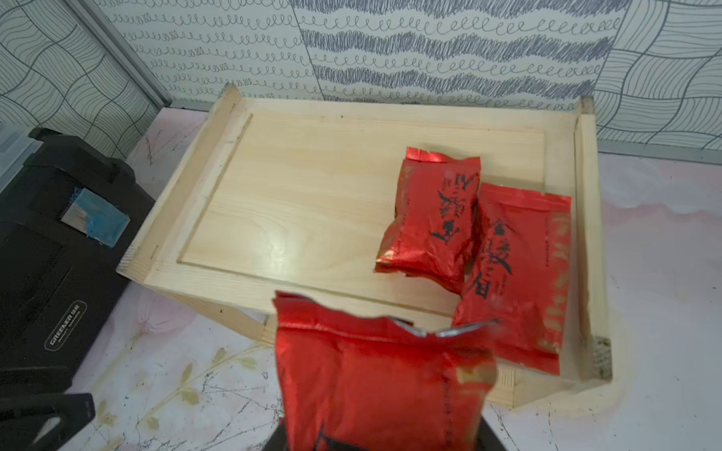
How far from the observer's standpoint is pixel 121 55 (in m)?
0.660

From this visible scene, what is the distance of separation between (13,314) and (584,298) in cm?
55.2

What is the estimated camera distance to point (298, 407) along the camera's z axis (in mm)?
73

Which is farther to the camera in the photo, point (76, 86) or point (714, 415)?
point (76, 86)

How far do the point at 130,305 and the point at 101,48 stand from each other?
455 millimetres

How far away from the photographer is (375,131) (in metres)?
0.286

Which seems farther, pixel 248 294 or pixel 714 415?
pixel 714 415

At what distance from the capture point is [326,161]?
0.282 metres

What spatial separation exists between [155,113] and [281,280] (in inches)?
28.07

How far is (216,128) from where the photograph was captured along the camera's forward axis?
1.019 ft

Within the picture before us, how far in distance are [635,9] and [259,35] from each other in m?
0.498

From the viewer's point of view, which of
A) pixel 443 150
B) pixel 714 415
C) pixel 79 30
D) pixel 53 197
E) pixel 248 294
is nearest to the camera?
pixel 248 294

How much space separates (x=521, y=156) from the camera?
24.5cm

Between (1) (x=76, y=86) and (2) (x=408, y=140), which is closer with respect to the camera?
(2) (x=408, y=140)

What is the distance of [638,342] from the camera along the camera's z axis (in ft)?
1.160

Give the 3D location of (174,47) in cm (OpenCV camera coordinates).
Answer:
(-33.4, -29.8, 63.4)

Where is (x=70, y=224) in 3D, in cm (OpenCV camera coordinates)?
(-35.0, -0.1, 42.9)

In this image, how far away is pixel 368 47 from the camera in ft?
1.641

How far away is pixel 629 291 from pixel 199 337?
0.540m

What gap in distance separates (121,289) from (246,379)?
24.7cm

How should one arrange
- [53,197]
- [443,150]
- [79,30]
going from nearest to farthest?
[443,150], [53,197], [79,30]

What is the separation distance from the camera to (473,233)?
0.202 m

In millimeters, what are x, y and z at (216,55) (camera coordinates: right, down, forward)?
(-252, -279, 616)
